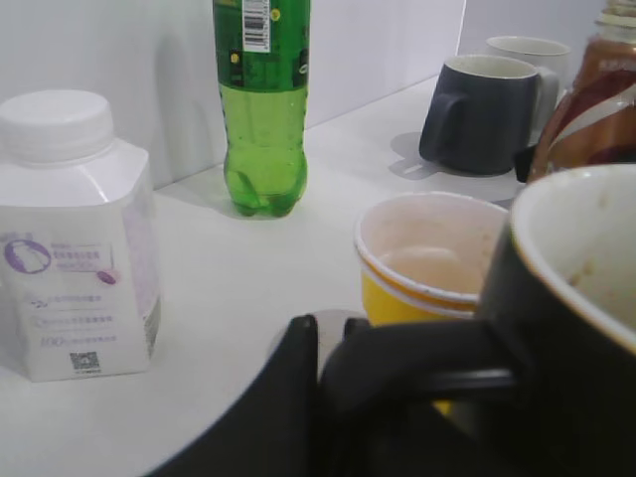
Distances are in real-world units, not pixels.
A straight line from the spot at pixel (x=95, y=18) to the spot at pixel (x=399, y=434) would be 32.5 cm long.
The camera sees the spot at pixel (x=338, y=269) at a depth of 30.2 cm.
The range from the camera to the spot at pixel (x=406, y=307) is 17.1 cm.
Going straight from the spot at pixel (x=406, y=307) to the spot at pixel (x=338, y=269) covers 13.2 cm.
Weighing the spot at pixel (x=476, y=275) against the spot at pixel (x=538, y=81) for camera distance, the nearer is the spot at pixel (x=476, y=275).
The direct distance between the spot at pixel (x=454, y=444) and the spot at pixel (x=476, y=275) works out to 15.3 cm.
The spot at pixel (x=95, y=18) is at a depth of 31.0 cm.
